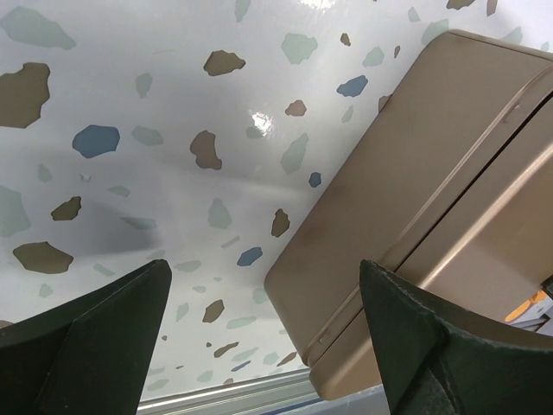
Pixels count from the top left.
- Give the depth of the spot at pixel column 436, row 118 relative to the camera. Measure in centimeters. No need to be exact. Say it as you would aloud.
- Fourteen centimetres
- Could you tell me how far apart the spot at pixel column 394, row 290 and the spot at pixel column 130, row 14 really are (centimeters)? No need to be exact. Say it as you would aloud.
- Twelve centimetres
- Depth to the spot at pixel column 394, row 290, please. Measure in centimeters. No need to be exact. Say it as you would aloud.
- Eleven centimetres
